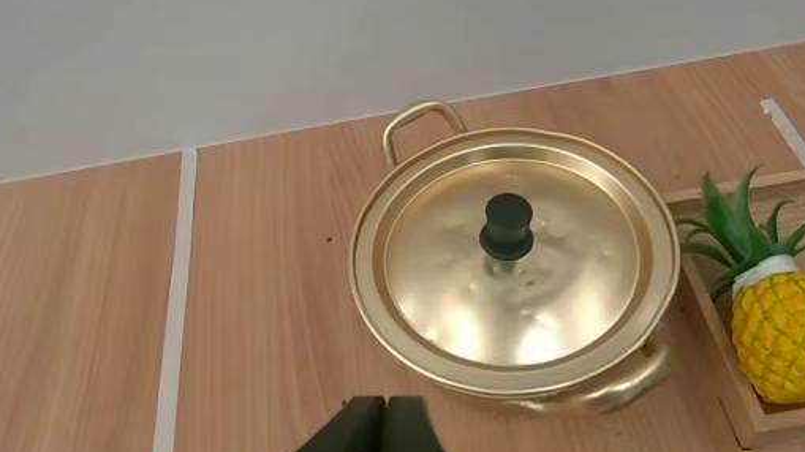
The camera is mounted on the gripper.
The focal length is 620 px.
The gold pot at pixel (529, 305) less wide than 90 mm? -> No.
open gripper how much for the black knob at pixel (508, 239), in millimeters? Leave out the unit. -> 21
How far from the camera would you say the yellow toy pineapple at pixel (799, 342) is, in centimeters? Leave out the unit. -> 28.8
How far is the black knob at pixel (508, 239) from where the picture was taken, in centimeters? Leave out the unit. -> 30.2
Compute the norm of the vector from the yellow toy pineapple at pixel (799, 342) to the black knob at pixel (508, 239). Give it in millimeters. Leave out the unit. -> 146
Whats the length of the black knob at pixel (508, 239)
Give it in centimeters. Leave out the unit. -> 3.3
